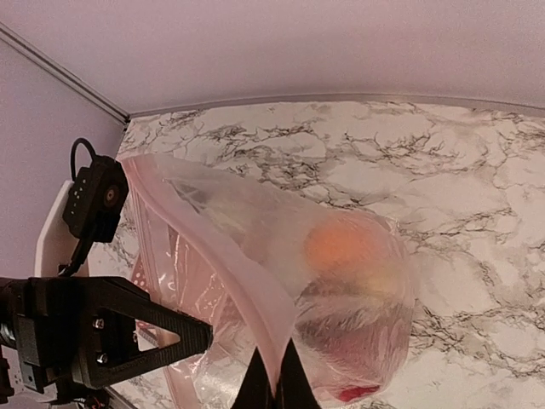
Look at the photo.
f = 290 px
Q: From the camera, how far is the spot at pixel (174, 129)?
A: 68.9 centimeters.
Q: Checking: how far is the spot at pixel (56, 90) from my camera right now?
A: 64.3 centimeters.
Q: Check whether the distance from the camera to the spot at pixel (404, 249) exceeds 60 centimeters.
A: No.
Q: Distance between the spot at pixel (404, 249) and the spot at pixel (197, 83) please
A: 54.3 centimeters.
